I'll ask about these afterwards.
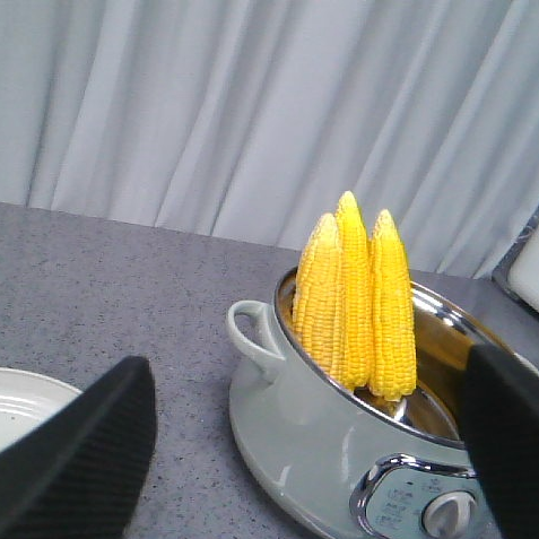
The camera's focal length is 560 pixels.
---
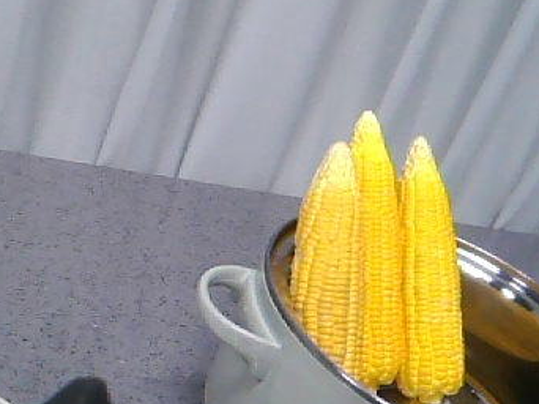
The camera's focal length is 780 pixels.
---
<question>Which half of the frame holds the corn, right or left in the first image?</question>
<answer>Right.</answer>
